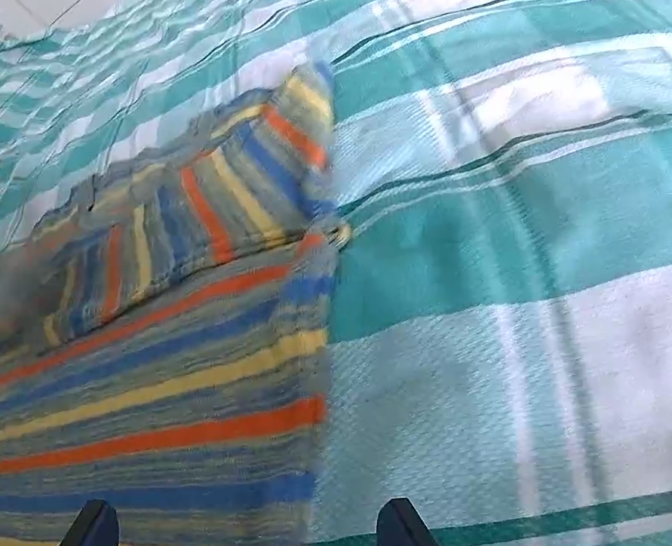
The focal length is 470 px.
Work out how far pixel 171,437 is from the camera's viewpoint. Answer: 18.2 cm, roughly.
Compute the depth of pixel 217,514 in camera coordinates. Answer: Depth: 14.6 cm.
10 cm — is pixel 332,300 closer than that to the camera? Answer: No
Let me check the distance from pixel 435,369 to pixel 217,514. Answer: About 9.4 cm apart.
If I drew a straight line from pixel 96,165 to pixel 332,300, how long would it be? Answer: Somewhere around 40.6 cm.
